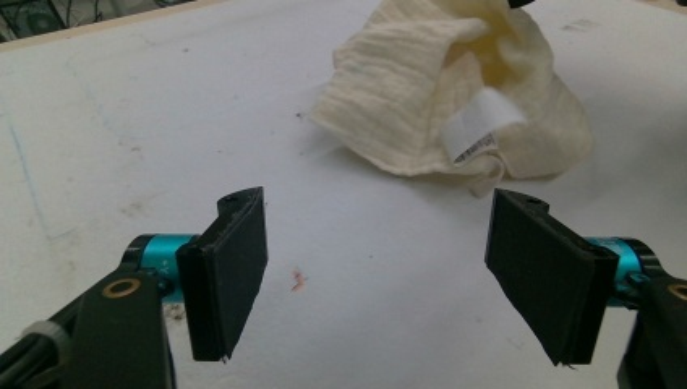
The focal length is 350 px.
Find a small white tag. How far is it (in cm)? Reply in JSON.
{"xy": [490, 112], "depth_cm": 20.4}
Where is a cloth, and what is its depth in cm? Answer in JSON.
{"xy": [435, 51], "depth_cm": 21.2}
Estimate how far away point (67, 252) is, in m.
0.18
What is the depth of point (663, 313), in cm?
6.0
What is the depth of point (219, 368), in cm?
14.7
